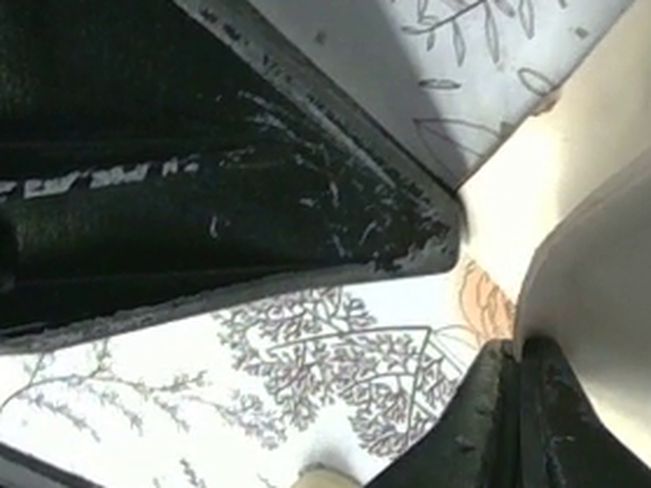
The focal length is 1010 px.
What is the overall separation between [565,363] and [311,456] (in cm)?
12.8

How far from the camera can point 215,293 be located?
0.161m

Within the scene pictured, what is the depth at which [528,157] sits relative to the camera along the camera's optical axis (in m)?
0.165

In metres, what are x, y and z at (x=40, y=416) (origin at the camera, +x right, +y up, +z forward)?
(-0.082, -0.051, 0.323)

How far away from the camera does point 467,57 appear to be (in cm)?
16.3

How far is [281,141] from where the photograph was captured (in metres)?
0.157

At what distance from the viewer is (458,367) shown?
0.666ft

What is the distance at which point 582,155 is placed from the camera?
0.157 meters

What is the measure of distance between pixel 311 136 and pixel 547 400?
0.062m

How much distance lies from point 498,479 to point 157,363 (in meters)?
0.183

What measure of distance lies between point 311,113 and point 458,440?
6.7cm

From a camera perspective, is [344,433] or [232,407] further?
[232,407]

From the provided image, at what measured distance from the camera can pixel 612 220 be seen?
129 millimetres

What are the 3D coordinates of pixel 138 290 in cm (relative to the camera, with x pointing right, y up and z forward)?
(-2.7, -0.7, 15.9)

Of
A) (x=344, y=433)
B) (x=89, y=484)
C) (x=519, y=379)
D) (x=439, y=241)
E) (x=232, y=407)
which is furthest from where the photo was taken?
(x=89, y=484)

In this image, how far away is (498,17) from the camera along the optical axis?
15.6cm

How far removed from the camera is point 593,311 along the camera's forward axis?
13.5 centimetres

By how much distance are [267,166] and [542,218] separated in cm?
4.7

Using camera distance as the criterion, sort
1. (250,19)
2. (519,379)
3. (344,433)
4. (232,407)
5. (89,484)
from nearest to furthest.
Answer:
(519,379), (250,19), (344,433), (232,407), (89,484)

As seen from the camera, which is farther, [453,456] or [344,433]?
[344,433]

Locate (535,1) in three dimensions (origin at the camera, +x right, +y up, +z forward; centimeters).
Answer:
(3.2, 3.7, 15.0)

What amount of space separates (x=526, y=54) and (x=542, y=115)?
10mm

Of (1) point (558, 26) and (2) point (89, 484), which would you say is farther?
(2) point (89, 484)
